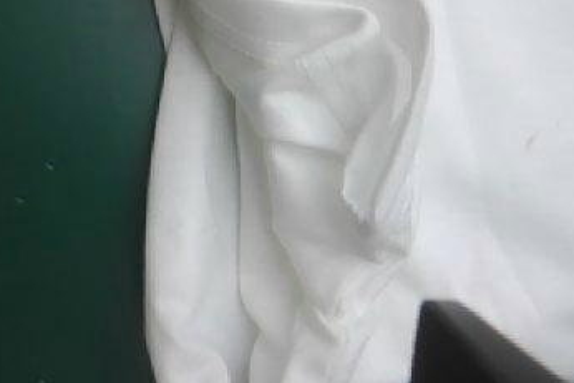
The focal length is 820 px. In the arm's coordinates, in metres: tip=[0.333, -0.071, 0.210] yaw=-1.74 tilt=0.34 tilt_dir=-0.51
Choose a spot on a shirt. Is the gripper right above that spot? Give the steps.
Shirt: at (286, 282)
Going straight down, the gripper lands at: (153, 238)
Error right in the image ≈ 0.039 m
Error up in the image ≈ -0.016 m
Image right, in the arm's axes = (cos(yaw), sin(yaw)) = (cos(-1.74), sin(-1.74)) = (-0.168, -0.986)
Image up, in the arm's axes = (-sin(yaw), cos(yaw)) = (0.986, -0.168)
Move = error right * image right + error up * image up = 0.039 * (-0.168, -0.986) + (-0.016) * (0.986, -0.168) = (-0.022, -0.036) m
Target = tip + move = (0.333, -0.071) + (-0.022, -0.036) = (0.311, -0.107) m
Distance to move = sqrt((-0.022)^2 + (-0.036)^2) = 0.042 m
Lined up (within 0.02 m)? 0.042 >= 0.02, so no
